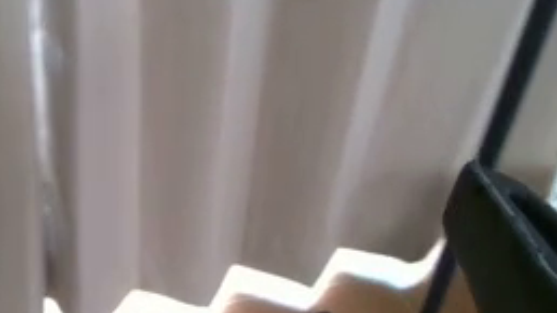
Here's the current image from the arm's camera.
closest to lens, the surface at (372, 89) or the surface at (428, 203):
The surface at (372, 89).
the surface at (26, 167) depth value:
816 mm.
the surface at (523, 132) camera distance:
1195 mm.
